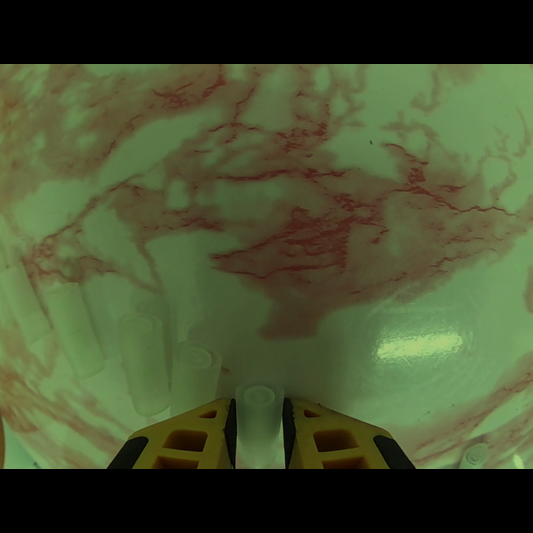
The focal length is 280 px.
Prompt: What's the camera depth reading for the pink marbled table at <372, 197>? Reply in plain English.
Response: It's about 6.7 cm away.

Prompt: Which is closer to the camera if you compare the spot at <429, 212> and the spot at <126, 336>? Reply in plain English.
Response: The spot at <429, 212> sits closer.

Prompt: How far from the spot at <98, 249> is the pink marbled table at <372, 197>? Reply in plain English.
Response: They're about 8.6 cm apart.

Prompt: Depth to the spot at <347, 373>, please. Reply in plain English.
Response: Roughly 8.3 cm from the viewpoint.

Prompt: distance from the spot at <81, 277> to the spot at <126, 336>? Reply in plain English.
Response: approx 2.8 cm

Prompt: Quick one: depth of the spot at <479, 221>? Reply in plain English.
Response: Roughly 6.2 cm from the viewpoint.

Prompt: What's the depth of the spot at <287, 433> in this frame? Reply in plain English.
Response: Its depth is about 8.0 cm.

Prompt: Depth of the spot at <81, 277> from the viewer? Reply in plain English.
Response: 8.9 cm or so.

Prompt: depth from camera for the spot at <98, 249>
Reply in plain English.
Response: I'd estimate 8.4 cm.

